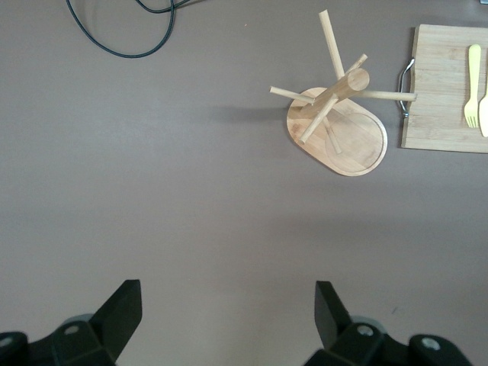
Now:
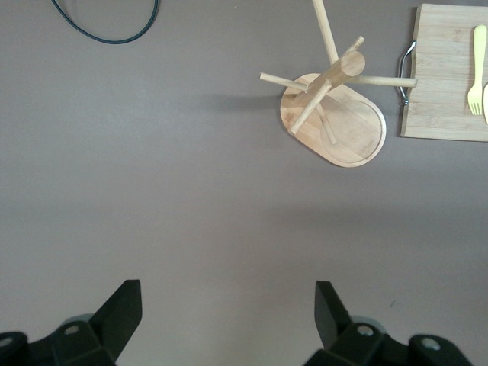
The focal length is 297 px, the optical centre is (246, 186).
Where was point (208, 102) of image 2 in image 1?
[218, 113]
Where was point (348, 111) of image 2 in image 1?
[351, 123]
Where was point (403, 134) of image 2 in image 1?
[404, 145]
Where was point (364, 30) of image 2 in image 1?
[366, 47]
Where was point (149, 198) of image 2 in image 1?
[159, 204]
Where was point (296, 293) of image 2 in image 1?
[301, 298]
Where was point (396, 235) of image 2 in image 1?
[398, 242]
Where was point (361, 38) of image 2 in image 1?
[364, 56]
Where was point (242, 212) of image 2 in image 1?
[249, 218]
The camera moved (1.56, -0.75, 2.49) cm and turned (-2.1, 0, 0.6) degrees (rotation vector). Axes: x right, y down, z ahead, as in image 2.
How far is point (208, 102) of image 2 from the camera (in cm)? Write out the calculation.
Same point in image 1: (218, 113)
Lens distortion: small
Without the rotation = (218, 113) rotated by (2.1, 0, -0.6) degrees = (217, 102)
Parallax in x = 217 - 208 = 9 px, too small to triangulate
Estimated depth ≈ 57.2 cm
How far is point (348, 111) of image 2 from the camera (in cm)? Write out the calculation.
Same point in image 1: (351, 123)
Lens distortion: small
Without the rotation = (351, 123) rotated by (2.1, 0, -0.6) degrees = (351, 110)
Parallax in x = 351 - 348 = 3 px, too small to triangulate
Estimated depth ≈ 56.8 cm
